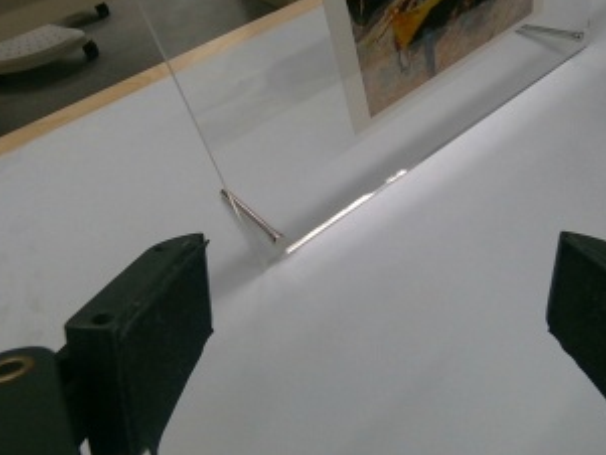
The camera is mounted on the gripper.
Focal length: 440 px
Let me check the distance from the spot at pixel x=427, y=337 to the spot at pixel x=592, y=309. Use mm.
It comes to 143 millimeters.
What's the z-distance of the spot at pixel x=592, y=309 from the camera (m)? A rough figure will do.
Roughly 0.08 meters.
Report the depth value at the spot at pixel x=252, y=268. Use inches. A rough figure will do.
Looks like 10 inches.
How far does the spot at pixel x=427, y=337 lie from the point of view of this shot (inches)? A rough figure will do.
The spot at pixel x=427, y=337 sits about 8 inches away.
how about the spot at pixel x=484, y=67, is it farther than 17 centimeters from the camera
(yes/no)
Yes.
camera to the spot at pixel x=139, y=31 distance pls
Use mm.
About 1777 millimeters.
